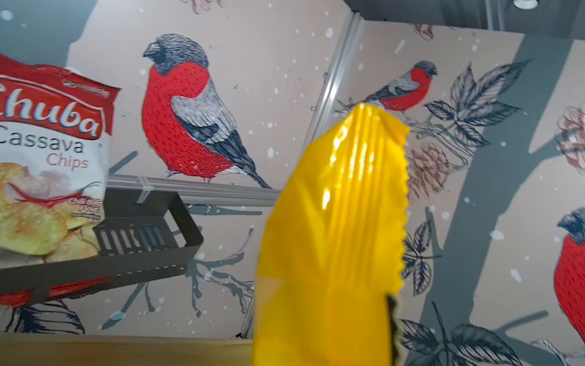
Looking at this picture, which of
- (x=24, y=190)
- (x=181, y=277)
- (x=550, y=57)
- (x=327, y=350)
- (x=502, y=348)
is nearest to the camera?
(x=327, y=350)

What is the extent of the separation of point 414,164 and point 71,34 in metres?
0.68

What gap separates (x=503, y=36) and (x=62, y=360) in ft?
2.81

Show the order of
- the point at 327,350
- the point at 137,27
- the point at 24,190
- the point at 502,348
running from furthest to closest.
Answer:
the point at 502,348, the point at 137,27, the point at 24,190, the point at 327,350

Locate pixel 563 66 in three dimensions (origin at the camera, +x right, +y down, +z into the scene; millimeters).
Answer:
(538, -216, 548)

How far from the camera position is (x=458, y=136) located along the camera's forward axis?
0.66 m

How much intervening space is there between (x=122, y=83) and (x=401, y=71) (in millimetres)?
617

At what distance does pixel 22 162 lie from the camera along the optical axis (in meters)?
0.37

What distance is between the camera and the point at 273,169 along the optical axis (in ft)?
2.76

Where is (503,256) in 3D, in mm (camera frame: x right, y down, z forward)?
(435, 138, 607)

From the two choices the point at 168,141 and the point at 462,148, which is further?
the point at 462,148

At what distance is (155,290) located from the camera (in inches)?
27.68

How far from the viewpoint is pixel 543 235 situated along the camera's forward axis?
22.41 inches

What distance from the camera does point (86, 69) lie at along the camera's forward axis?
46.0 centimetres

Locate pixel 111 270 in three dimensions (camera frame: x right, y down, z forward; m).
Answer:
(-0.225, 0.100, 0.415)

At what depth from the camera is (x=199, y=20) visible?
0.56 meters

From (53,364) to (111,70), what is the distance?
0.37 metres

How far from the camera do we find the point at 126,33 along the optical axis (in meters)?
0.48

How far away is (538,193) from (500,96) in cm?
20.1

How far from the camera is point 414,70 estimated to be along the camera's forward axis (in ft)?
2.39

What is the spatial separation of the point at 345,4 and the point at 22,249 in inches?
32.33

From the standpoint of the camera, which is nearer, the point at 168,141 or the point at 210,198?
the point at 168,141

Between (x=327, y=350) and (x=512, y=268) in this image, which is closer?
(x=327, y=350)
